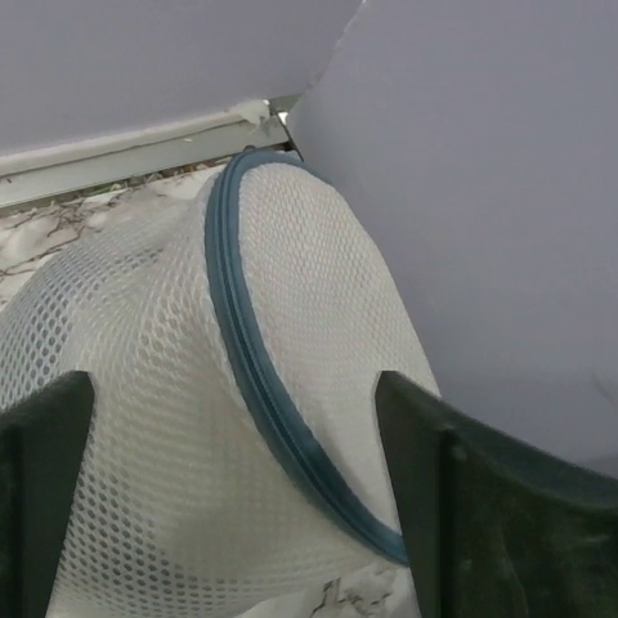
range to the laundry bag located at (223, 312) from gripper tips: 19mm
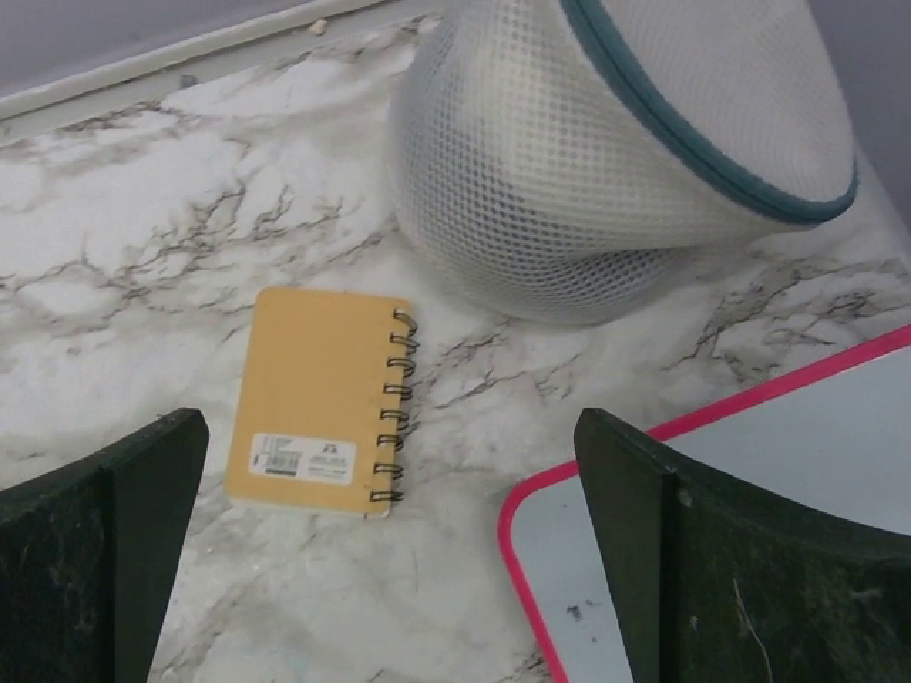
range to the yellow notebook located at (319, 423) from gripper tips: 153mm
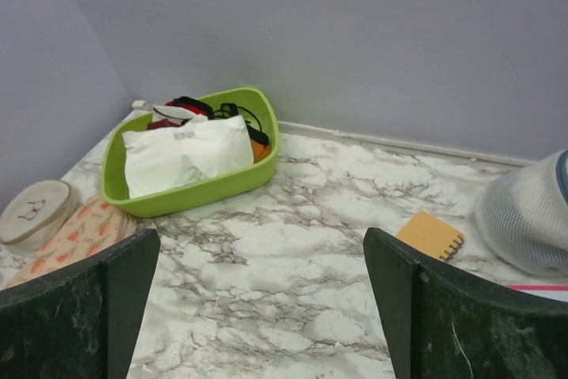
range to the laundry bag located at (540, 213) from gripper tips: 441mm
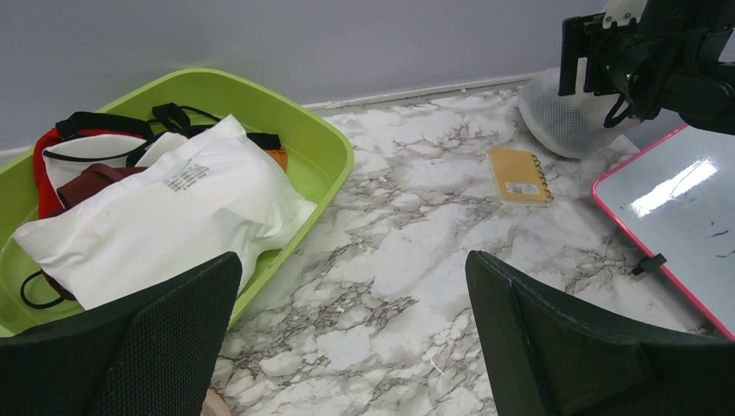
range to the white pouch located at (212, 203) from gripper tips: 261mm
